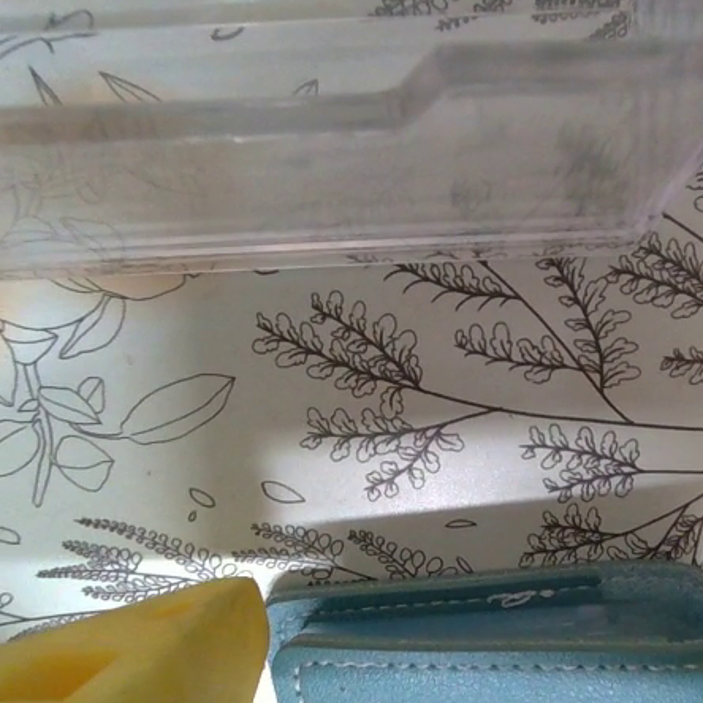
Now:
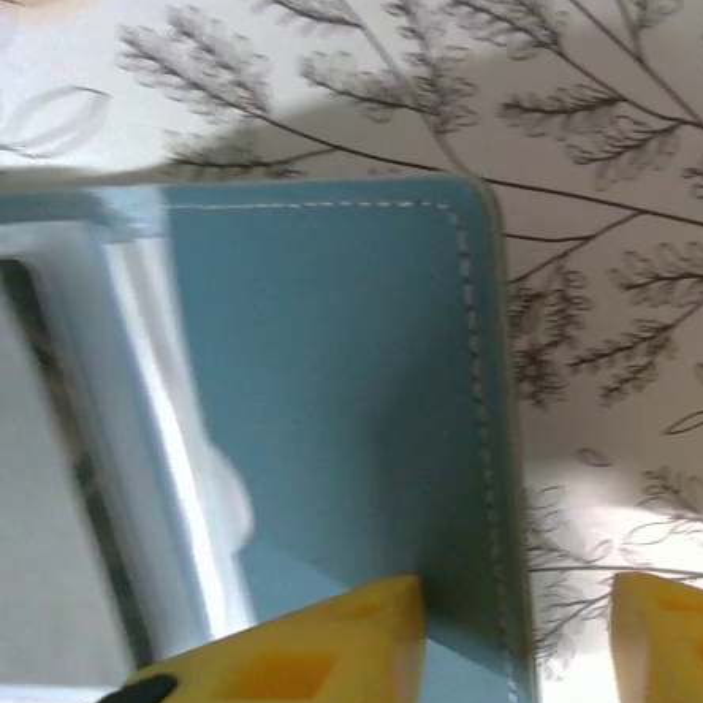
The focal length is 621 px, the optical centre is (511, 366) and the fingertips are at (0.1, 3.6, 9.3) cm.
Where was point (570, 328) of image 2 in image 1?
out of view
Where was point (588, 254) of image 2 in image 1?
out of view
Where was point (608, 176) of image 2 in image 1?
out of view
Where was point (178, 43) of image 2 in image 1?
[320, 326]
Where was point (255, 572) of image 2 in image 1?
out of view
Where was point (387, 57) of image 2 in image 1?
[547, 324]
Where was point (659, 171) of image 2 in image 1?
out of view
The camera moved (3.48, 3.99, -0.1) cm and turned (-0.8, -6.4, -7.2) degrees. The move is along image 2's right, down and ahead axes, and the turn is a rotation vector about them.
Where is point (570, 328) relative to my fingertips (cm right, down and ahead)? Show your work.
Match in image 1: out of view, so can't triangulate
Estimated depth ≈ 10.1 cm
Right of the camera = (x - centre x) * depth / focal length = (570 - 511) * 10.1 / 621 = 1.0 cm
Down from the camera = (y - centre y) * depth / focal length = (328 - 366) * 10.1 / 621 = -0.6 cm
From the fingertips = (right, down, depth) - fingertips = (1.0, -0.6, 10.1) - (0.1, 3.6, 9.3) = (0.9, -4.2, 0.8) cm
Between the fingers? no
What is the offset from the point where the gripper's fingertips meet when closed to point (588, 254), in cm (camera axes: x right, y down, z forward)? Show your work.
Match in image 1: out of view, so can't triangulate
Estimated depth ≈ 9.7 cm
Right of the camera = (x - centre x) * depth / focal length = (588 - 511) * 9.7 / 621 = 1.2 cm
Down from the camera = (y - centre y) * depth / focal length = (254 - 366) * 9.7 / 621 = -1.7 cm
From the fingertips = (right, down, depth) - fingertips = (1.2, -1.7, 9.7) - (0.1, 3.6, 9.3) = (1.1, -5.3, 0.4) cm
Between the fingers? no
